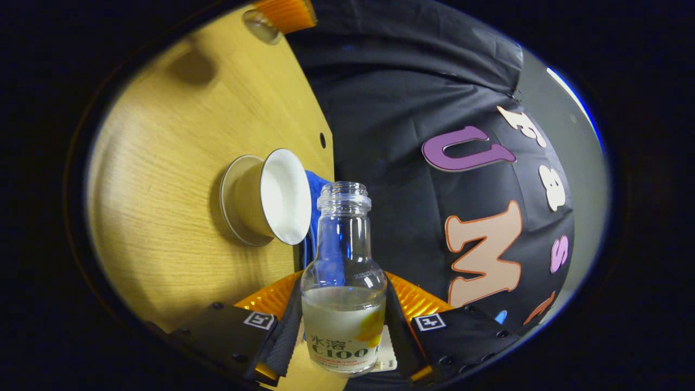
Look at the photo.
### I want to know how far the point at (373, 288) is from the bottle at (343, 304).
approx. 0.9 in

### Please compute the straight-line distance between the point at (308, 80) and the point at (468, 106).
approx. 28.9 in

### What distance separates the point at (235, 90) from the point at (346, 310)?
approx. 10.5 in

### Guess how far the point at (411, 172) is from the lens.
approx. 21.0 in

